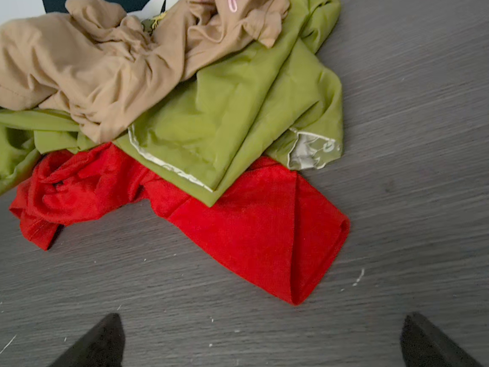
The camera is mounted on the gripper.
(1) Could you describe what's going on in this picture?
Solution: Several crumpled pieces of fabric in beige, green and red lie overlapping on a dark grey surface with a wood-like grain. Two dark, blurry gripper tips show at the bottom edge, and nothing appears to be held between them.
(2) How far in front of the tool tip does the bright red shiny fabric cloth at (259, 229) sit along the gripper's pointing direction, ignoring sideways offset? Report lengths in millimetres.
Solution: About 106 millimetres, forward only.
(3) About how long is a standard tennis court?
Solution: A standard tennis court is about 23.8 metres (78 feet) long.
(4) Does the extended centerline of the gripper come within 50 millimetres of the olive-green cloth at (241, 103)?
Solution: yes
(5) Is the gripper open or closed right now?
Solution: The gripper is open, with its two tips spread wide apart.
(6) How far forward, along the gripper's axis, is the olive-green cloth at (241, 103) from the tips of the jaws? Report lengths in millimetres.
Solution: Estimated 160 millimetres.
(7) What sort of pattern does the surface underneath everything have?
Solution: Streaky wood-like grain
